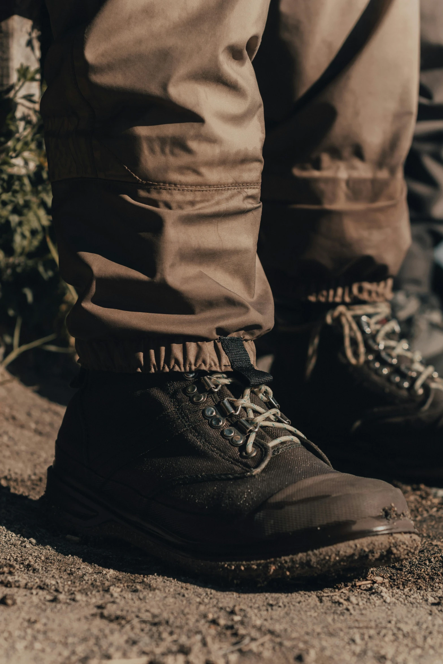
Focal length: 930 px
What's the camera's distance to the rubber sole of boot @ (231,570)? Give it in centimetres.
Roughly 66.8 centimetres.
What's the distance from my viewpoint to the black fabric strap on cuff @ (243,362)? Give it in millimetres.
About 741 millimetres.
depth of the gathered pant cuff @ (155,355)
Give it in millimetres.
Approximately 726 millimetres.
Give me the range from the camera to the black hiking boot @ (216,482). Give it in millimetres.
692 millimetres or so.
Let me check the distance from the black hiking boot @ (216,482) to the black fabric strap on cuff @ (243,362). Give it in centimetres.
It comes to 10.3 centimetres.
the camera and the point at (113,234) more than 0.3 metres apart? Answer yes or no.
Yes.
